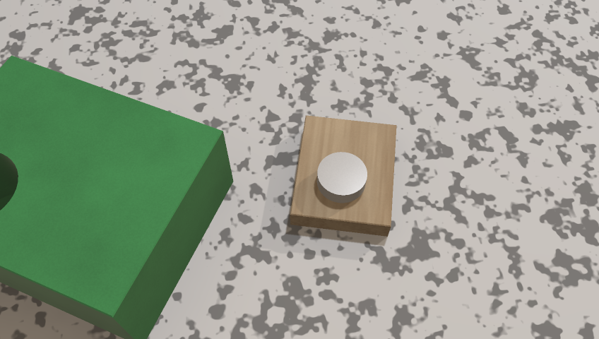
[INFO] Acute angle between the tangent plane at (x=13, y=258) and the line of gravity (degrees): 90
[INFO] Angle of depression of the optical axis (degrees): 59
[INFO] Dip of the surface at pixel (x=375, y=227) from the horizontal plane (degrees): 88
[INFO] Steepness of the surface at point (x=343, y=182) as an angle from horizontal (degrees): 0
